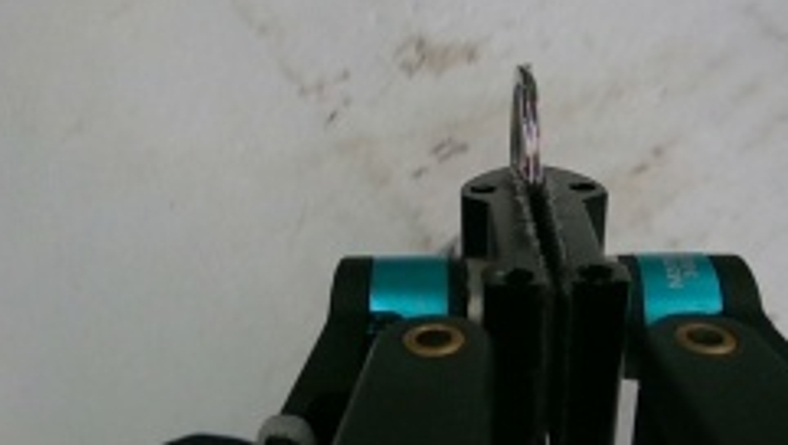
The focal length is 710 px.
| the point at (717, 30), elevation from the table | 0.0 cm |
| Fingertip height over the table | 3.9 cm |
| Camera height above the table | 14.2 cm |
